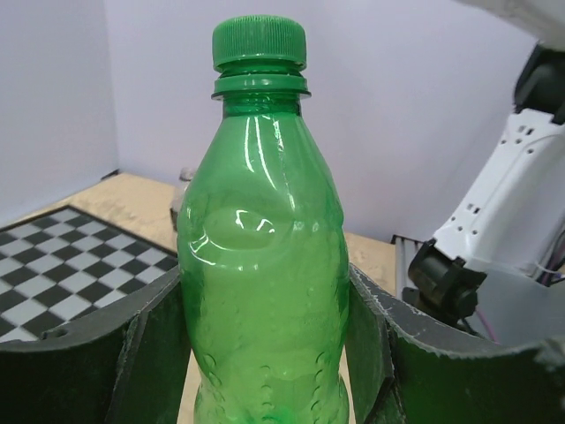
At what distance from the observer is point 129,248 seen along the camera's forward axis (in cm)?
57.4

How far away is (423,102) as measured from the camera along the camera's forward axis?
650 mm

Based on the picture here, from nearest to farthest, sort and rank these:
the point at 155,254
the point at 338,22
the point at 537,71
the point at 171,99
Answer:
1. the point at 537,71
2. the point at 155,254
3. the point at 338,22
4. the point at 171,99

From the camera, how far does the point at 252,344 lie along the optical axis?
0.104 metres

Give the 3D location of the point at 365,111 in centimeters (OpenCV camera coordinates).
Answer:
(15.6, -20.6, 68.7)

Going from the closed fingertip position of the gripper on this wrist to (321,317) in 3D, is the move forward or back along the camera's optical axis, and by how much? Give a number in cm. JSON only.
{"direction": "back", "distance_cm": 4.1}

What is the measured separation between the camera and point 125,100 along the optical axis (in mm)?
835

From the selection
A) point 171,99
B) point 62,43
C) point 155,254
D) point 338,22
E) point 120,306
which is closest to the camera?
point 120,306

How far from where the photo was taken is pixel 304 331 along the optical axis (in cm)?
10.6

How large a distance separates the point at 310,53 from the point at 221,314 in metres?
0.669

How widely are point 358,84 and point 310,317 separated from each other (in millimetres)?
646

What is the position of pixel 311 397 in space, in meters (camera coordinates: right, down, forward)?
(0.008, 0.061, 0.114)

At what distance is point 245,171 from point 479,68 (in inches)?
25.99

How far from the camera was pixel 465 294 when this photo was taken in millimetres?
432

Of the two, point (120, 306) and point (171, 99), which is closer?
point (120, 306)

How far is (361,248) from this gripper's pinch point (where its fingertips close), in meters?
0.603

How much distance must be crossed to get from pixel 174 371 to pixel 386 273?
23.39 inches

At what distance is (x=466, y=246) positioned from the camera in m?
0.420

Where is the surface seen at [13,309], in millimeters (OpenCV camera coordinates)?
(-345, 119, 428)

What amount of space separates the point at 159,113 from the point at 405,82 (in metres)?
0.560

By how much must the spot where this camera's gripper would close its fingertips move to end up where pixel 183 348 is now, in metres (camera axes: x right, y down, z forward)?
(-0.029, 0.023, -0.027)

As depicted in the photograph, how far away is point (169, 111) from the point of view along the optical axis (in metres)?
0.813

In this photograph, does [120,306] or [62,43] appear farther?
[62,43]

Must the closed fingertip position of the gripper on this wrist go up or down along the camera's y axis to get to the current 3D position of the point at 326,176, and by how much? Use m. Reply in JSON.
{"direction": "up", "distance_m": 0.037}

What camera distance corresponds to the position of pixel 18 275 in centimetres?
48.2

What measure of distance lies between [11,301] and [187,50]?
57.6 cm

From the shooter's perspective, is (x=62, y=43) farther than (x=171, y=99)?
No
